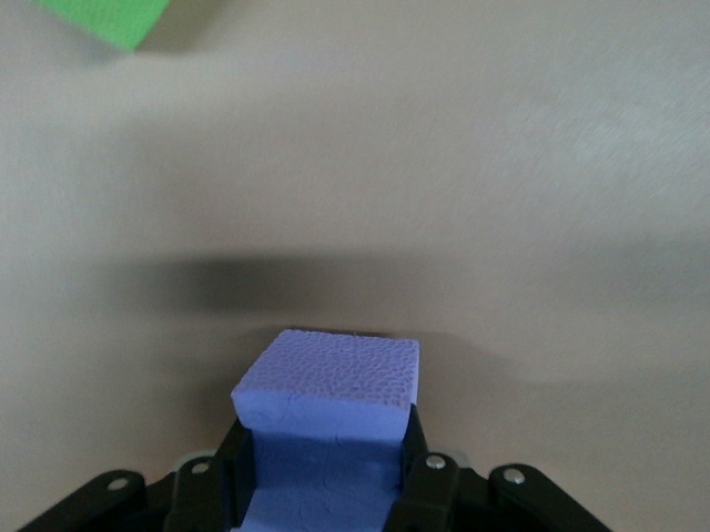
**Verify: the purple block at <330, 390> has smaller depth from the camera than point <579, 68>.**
yes

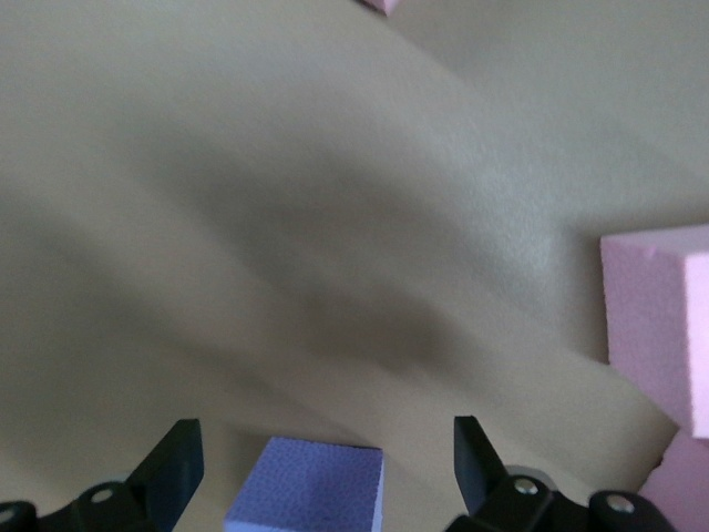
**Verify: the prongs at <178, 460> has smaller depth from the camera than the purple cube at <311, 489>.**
yes

